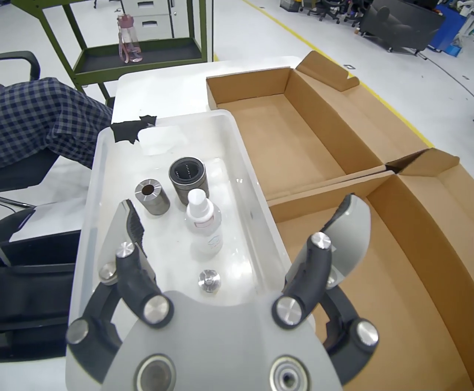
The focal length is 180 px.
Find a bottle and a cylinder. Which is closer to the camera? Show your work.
Bottle: pixel (203, 215), depth ≈ 16.3 cm
Cylinder: pixel (150, 193), depth ≈ 26.8 cm
Compare the depths: 16.3 < 26.8
Closer to the camera: bottle
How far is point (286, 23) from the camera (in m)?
2.72
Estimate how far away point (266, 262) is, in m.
0.21
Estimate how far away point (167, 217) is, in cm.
28.8
